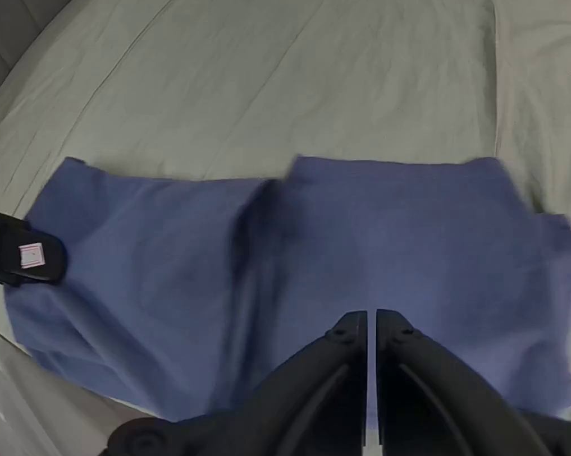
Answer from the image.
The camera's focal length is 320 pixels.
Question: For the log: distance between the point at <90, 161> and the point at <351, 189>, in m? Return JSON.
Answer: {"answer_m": 0.289}

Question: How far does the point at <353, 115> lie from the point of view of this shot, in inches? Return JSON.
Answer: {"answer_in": 10.1}

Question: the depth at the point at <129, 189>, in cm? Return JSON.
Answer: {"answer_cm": 27.7}

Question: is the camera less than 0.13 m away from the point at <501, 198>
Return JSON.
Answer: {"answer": false}

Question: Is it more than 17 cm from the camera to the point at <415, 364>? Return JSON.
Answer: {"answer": false}

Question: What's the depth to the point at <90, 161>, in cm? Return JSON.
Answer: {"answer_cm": 31.9}

